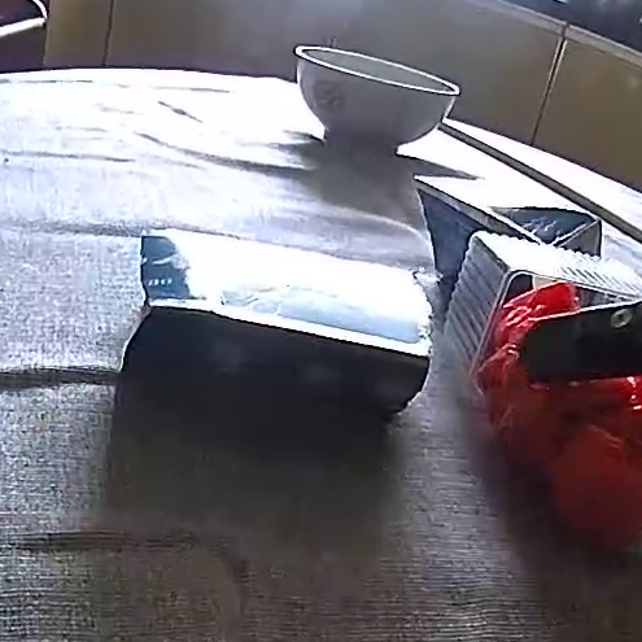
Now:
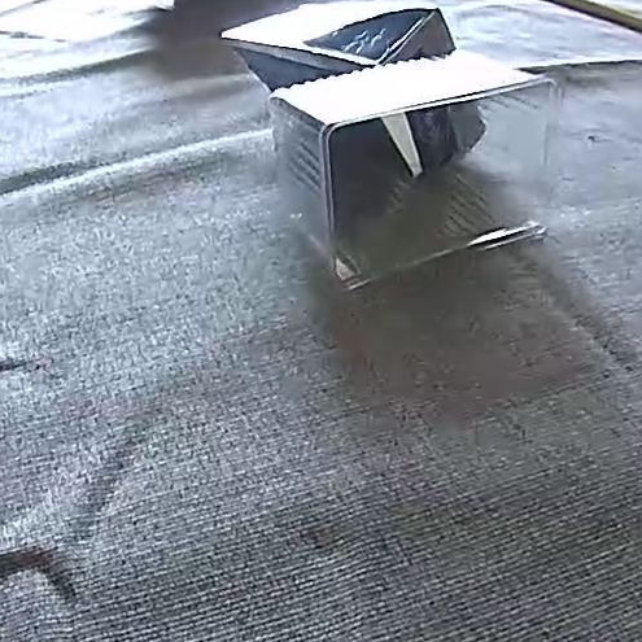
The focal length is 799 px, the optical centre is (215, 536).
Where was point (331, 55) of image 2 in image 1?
[512, 226]
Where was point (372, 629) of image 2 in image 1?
out of view
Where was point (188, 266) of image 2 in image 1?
hidden
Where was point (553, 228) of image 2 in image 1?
hidden
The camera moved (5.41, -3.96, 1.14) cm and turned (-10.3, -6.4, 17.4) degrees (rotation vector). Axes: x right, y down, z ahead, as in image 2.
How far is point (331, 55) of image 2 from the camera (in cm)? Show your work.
In image 1: (512, 226)
Lens distortion: too large to triangulate
Depth by eye ≈ 21.3 cm
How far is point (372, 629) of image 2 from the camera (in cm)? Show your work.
In image 1: out of view, so can't triangulate
Depth by eye ≈ 15.3 cm
